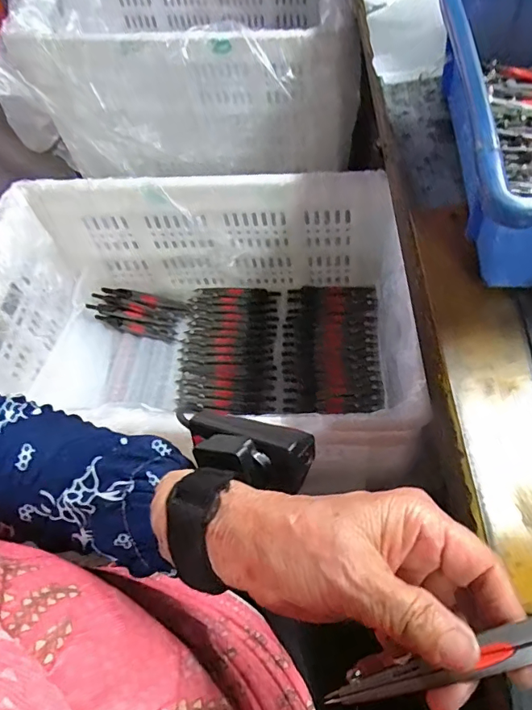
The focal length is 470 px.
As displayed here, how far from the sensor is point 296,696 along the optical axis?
0.927 feet

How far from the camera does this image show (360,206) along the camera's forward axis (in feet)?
2.05

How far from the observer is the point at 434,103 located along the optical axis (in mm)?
449

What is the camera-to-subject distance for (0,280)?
0.59 meters

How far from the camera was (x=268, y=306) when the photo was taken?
2.372ft

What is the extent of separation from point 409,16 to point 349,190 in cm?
18.1

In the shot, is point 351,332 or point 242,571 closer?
point 242,571

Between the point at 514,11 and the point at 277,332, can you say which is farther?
the point at 277,332

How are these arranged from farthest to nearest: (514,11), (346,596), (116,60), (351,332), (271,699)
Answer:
(116,60) > (351,332) > (514,11) > (271,699) > (346,596)

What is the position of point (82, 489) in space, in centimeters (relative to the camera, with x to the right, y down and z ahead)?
(-9.1, 7.0, 24.5)

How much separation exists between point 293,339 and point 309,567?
0.52 metres

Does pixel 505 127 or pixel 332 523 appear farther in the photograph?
pixel 505 127

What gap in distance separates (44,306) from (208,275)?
22.3 centimetres

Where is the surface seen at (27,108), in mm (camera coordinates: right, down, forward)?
(-349, -358, 819)

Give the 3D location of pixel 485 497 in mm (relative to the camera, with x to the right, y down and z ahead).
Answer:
(116, 76, 228)

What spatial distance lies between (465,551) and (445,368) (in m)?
0.14

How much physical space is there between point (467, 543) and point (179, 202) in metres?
0.56

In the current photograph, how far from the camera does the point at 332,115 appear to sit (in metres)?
0.81

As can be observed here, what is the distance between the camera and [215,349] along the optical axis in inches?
27.19

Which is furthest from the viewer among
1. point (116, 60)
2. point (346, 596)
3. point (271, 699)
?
point (116, 60)

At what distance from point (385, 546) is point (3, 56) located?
34.07 inches

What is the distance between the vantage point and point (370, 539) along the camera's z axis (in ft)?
0.60

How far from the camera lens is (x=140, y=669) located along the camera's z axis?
20.2 cm
